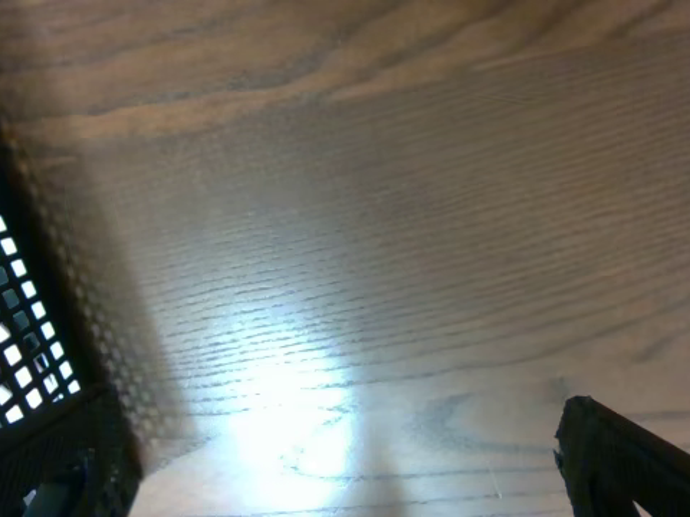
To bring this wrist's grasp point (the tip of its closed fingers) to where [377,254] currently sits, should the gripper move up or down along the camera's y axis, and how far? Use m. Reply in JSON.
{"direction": "up", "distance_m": 0.036}

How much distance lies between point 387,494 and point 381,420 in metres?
0.055

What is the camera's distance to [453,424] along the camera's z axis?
287 mm

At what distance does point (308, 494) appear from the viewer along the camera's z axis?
30.2 cm

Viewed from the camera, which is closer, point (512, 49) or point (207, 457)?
point (512, 49)

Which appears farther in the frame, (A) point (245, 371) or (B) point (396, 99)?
(A) point (245, 371)

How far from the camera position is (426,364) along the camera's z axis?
0.910ft

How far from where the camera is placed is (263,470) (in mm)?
298

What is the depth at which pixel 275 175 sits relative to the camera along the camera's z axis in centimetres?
25.1

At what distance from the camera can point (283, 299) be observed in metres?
0.268

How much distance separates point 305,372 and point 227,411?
0.056 meters

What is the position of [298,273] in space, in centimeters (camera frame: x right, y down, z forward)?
(-2.7, 0.9, 26.4)

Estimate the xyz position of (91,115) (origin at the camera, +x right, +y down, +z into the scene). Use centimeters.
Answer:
(-13.5, -7.6, 24.4)

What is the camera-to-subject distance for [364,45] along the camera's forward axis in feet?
0.767

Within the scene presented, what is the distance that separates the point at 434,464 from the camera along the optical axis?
11.62 inches

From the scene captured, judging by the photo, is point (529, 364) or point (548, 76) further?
point (529, 364)

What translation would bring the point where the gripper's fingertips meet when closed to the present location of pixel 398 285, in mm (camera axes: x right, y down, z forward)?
(32, -19, 171)

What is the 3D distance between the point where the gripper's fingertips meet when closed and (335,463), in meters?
0.222

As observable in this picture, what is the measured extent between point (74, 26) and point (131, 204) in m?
0.094

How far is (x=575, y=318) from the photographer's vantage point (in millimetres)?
269

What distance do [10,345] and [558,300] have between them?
0.934 feet

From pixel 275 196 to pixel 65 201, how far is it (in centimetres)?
11.8

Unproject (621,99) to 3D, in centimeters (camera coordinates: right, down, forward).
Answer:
(14.2, -8.1, 23.9)

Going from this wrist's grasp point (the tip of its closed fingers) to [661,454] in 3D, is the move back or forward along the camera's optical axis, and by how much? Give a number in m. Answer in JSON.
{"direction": "back", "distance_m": 0.026}

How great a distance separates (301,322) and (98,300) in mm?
120
